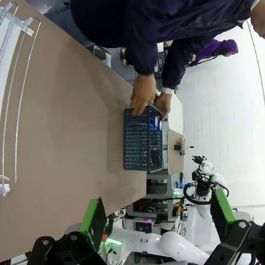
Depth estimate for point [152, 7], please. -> 18.3 in
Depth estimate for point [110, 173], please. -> 30.9 in
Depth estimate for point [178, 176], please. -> 123.4 in
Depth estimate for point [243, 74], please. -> 152.1 in
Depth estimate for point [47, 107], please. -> 19.2 in
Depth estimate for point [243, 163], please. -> 144.3 in
